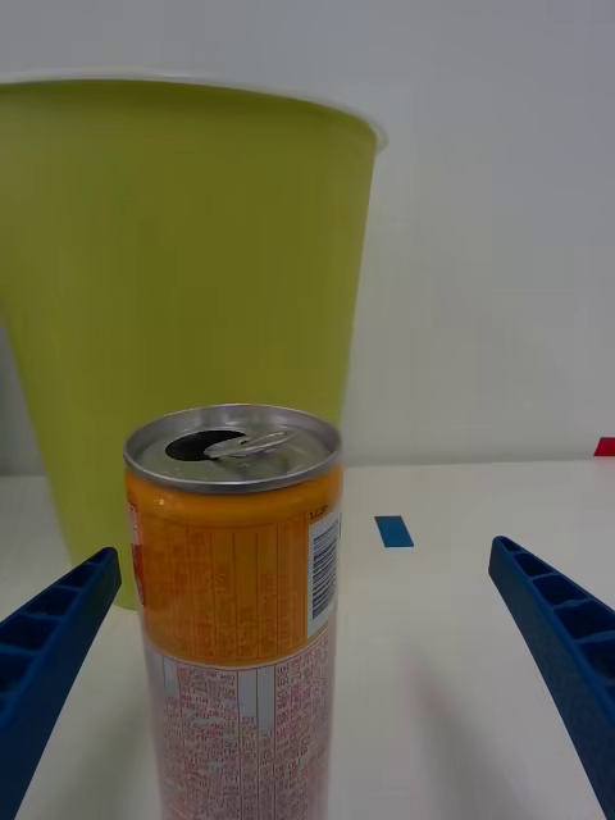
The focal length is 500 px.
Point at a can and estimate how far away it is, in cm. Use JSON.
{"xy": [233, 602], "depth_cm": 10.6}
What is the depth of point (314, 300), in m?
0.213
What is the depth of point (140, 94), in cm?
15.8
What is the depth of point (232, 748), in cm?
11.9
